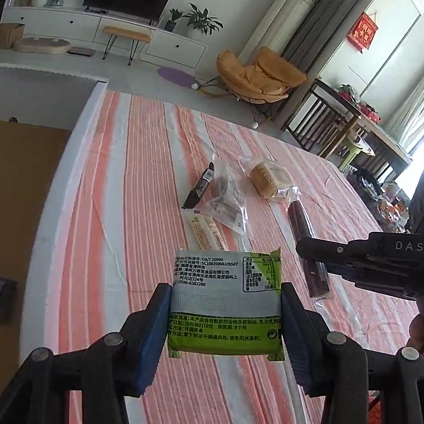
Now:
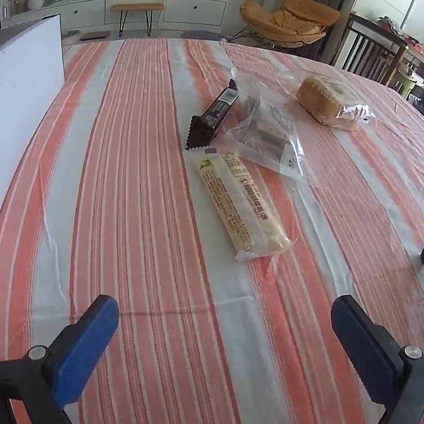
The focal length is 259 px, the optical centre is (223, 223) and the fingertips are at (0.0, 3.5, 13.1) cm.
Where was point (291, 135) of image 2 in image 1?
[242, 207]
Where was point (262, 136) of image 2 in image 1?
[226, 207]
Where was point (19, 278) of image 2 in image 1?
[92, 267]
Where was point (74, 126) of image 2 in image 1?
[111, 176]
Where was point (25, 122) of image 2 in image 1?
[78, 165]
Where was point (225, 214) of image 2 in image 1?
[204, 249]
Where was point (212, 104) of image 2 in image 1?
[199, 181]
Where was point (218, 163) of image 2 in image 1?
[202, 220]
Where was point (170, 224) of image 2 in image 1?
[176, 250]
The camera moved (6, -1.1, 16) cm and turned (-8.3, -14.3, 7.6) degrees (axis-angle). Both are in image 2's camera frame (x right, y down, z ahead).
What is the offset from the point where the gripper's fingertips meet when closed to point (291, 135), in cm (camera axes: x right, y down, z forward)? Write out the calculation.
In image 1: (242, 207)
Lens distortion: too large to triangulate
Depth: about 23.0 cm
Right of the camera: about 6.4 cm
Down from the camera: about -8.3 cm
Offset = (right, down, depth) - fingertips = (6.4, -8.3, 23.0) - (0.0, 3.5, 13.1) = (6.4, -11.8, 9.9) cm
Is that point where the fingertips would close? no
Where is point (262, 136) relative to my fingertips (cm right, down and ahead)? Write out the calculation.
In image 1: (226, 207)
Lens distortion: too large to triangulate
Depth: about 21.7 cm
Right of the camera: about 3.4 cm
Down from the camera: about -7.6 cm
Offset = (right, down, depth) - fingertips = (3.4, -7.6, 21.7) - (0.0, 3.5, 13.1) = (3.4, -11.1, 8.6) cm
Is that point where the fingertips would close? no
